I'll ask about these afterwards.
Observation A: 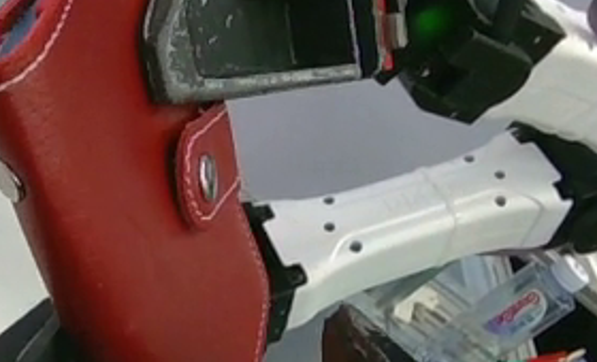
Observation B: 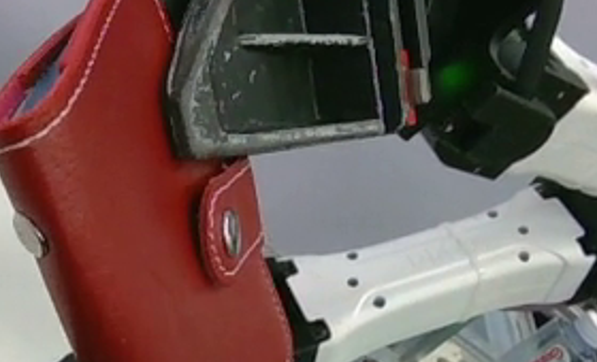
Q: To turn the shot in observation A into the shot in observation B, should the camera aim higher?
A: yes
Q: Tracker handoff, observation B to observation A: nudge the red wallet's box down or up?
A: up
